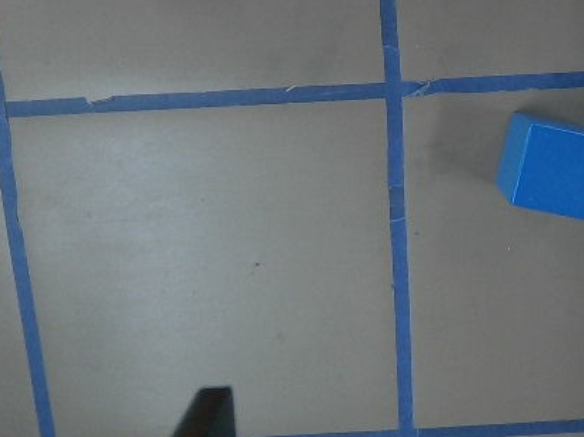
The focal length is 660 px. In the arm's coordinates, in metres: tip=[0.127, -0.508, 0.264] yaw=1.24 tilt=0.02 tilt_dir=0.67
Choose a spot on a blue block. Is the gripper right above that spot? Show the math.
Blue block: pixel (556, 166)
Going straight down, the gripper lands at: (394, 197)
Error right in the image: about 0.090 m
Error up in the image: about 0.025 m
Image right, in the arm's axes = (cos(yaw), sin(yaw)) = (cos(1.24), sin(1.24)) = (0.325, 0.946)
Image up, in the arm's axes = (-sin(yaw), cos(yaw)) = (-0.946, 0.325)
Move = error right * image right + error up * image up = 0.090 * (0.325, 0.946) + 0.025 * (-0.946, 0.325) = (0.006, 0.093) m
New position = tip + move = (0.127, -0.508) + (0.006, 0.093) = (0.133, -0.415) m
Length of the move = sqrt(0.006^2 + 0.093^2) = 0.093 m
Lined up (within 0.02 m)? 0.093 >= 0.02, so no
